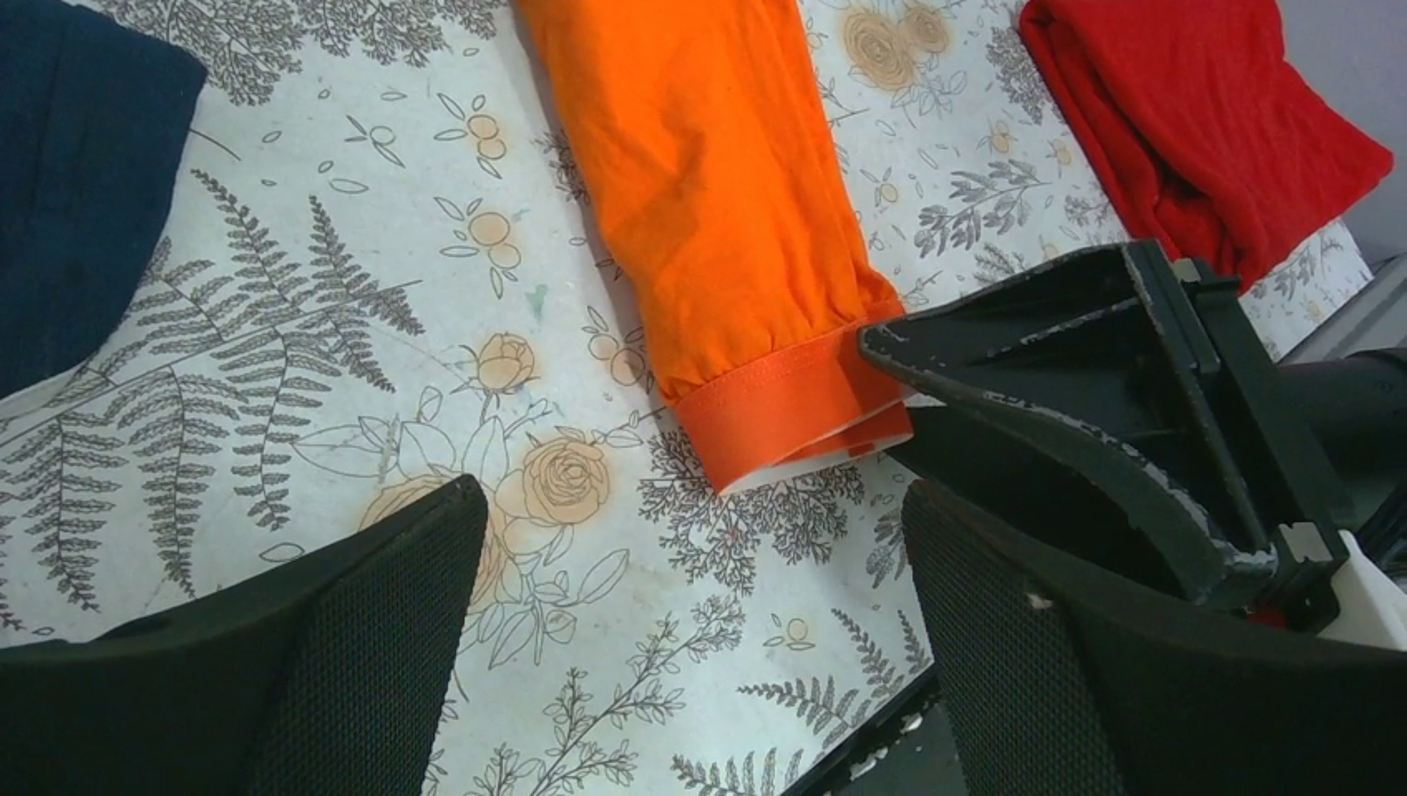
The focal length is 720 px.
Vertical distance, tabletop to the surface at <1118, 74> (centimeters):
3
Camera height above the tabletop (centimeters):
21
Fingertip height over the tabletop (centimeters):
7
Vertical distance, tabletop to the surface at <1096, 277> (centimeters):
9
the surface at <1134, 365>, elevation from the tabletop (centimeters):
10
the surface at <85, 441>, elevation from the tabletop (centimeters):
0
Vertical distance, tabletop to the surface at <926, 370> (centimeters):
6
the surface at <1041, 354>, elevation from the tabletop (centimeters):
8
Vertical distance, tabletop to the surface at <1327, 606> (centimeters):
12
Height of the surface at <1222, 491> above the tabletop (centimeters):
12
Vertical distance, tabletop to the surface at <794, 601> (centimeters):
0
